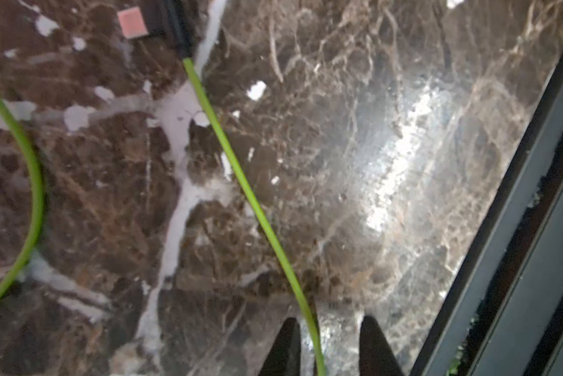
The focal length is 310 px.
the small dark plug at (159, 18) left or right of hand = left
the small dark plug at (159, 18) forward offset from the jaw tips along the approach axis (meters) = 0.043
